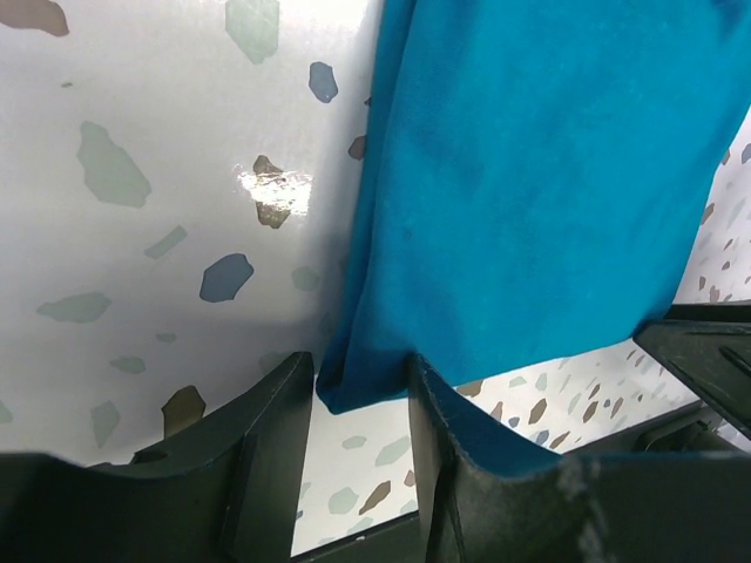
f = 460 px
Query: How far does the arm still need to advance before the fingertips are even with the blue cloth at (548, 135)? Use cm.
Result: approximately 5.5 cm
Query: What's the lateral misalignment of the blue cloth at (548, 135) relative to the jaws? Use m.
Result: right 0.063 m
